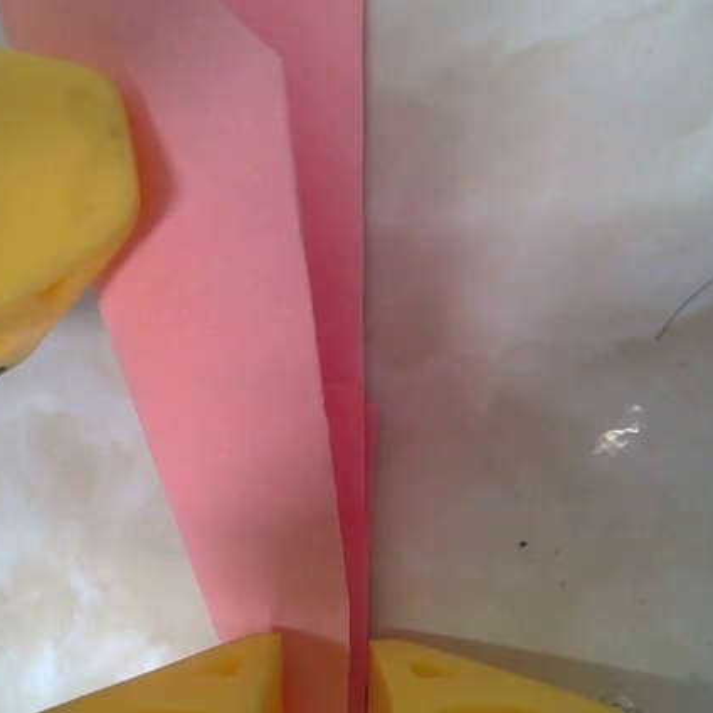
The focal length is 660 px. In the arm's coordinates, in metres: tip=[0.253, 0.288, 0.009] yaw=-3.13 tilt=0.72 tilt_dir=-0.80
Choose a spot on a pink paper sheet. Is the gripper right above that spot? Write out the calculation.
Pink paper sheet: pixel (226, 337)
Where the gripper would land: (331, 660)
Gap right in the picture: about -0.012 m
Gap up in the picture: about 0.046 m
Picture right, in the arm's axes = (cos(yaw), sin(yaw)) = (cos(-3.13), sin(-3.13)) = (-1.000, -0.012)
Picture up, in the arm's axes = (-sin(yaw), cos(yaw)) = (0.012, -1.000)
Move = gap right * picture right + gap up * picture up = -0.012 * (-1.000, -0.012) + 0.046 * (0.012, -1.000) = (0.013, -0.046) m
Target = tip + move = (0.253, 0.288) + (0.013, -0.046) = (0.266, 0.242) m
Length of the move = sqrt(0.013^2 + (-0.046)^2) = 0.048 m
Lined up (within 0.02 m)? 0.048 >= 0.02, so no
